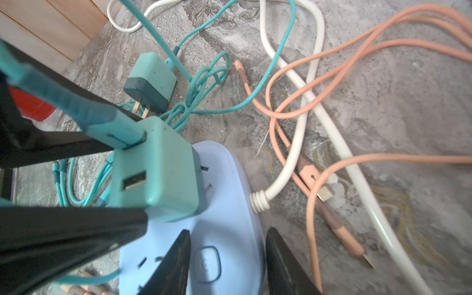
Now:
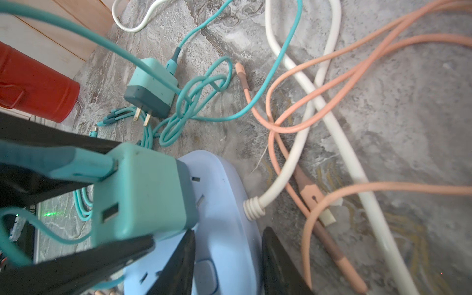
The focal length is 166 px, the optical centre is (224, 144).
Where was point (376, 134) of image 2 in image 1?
[363, 120]
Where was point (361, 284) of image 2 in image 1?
[358, 247]
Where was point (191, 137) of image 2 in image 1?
[191, 130]
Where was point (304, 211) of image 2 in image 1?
[304, 191]
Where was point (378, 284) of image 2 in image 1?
[372, 248]
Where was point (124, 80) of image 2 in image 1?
[117, 77]
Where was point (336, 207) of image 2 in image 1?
[332, 184]
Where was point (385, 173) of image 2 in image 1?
[373, 152]
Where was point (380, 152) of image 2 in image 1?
[367, 135]
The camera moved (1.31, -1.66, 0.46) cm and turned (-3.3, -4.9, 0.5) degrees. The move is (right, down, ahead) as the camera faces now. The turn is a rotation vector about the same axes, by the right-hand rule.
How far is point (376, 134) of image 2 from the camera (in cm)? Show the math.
Match in image 1: (363, 120)
Lens distortion: small
Without the rotation = (363, 120) rotated by (3.3, 4.9, -0.5) degrees = (391, 106)
Shift in y = 106 − 134 = -28 px
Pixels from centre = 106 − 144 = -38 px
Depth = (focal length × move down − pixels from centre × move ahead) / shift = (166 × (-1.66) − (-38) × 0.46) / (-28) = (-275.56 − (-17.48)) / (-28) = -258.08 / (-28) = 9.2 cm
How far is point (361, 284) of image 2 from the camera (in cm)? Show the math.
Match in image 1: (358, 247)
Lens distortion: small, but non-square pixels can throw off triangulation
Depth by eye ≈ 7.8 cm
